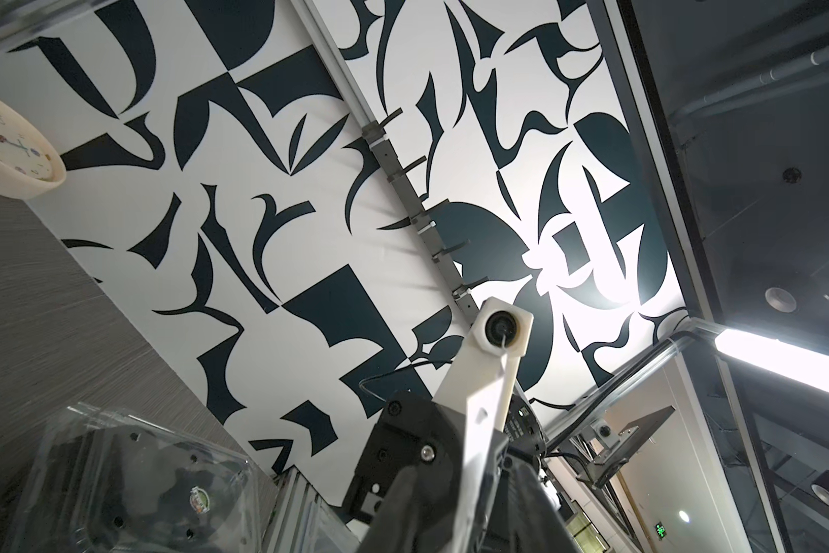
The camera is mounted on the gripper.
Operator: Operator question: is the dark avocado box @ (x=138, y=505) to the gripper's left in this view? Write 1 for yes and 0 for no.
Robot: 1
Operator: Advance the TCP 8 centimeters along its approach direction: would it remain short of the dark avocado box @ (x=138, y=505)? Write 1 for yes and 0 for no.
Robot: 1
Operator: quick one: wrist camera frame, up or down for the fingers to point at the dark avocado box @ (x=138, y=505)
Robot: down
